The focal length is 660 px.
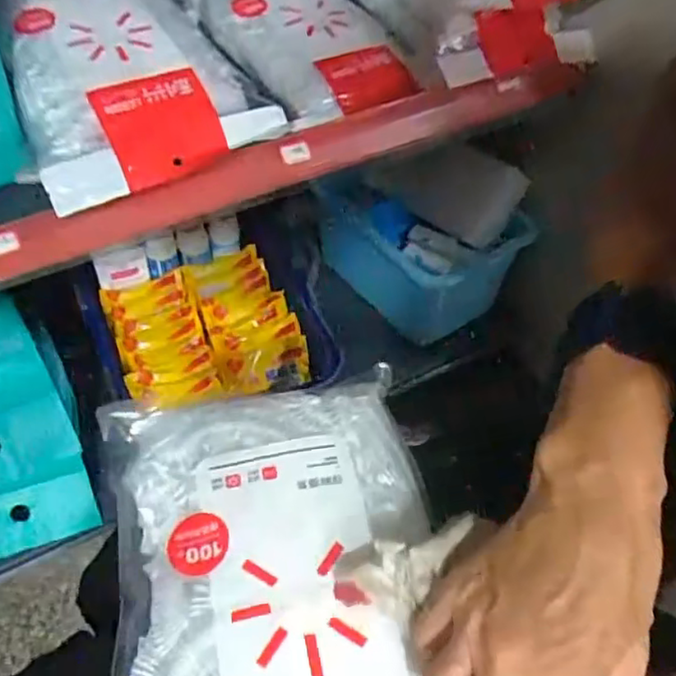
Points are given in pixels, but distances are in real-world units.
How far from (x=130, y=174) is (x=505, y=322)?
1.691ft

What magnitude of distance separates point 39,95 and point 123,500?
322 millimetres

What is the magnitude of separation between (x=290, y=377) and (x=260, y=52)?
35.8 centimetres

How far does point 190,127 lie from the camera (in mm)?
511

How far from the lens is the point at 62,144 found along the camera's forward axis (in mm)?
482

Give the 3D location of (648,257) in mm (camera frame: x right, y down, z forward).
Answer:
(366, -92, 801)

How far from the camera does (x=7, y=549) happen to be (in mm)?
656

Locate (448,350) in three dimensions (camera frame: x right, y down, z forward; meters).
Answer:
(0.143, 0.018, 0.862)

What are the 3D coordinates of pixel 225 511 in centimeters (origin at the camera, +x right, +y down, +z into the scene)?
(-6.1, 9.4, 34.5)

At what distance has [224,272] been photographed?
855 millimetres

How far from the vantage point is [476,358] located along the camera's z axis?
2.817 feet

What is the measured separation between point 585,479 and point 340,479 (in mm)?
134

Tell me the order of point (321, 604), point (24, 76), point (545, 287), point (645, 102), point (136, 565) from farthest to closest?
point (545, 287), point (645, 102), point (24, 76), point (136, 565), point (321, 604)

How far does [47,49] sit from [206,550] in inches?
16.10

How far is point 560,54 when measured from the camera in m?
0.66

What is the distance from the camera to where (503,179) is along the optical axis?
77.8cm

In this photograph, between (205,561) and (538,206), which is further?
(538,206)

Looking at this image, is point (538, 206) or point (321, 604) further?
point (538, 206)

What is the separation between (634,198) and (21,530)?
0.77 meters

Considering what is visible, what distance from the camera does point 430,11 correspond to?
2.081ft

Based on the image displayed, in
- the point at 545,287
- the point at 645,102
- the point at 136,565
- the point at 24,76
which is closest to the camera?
the point at 136,565

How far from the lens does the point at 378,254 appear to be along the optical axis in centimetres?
81.3

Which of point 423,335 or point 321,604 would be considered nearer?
point 321,604
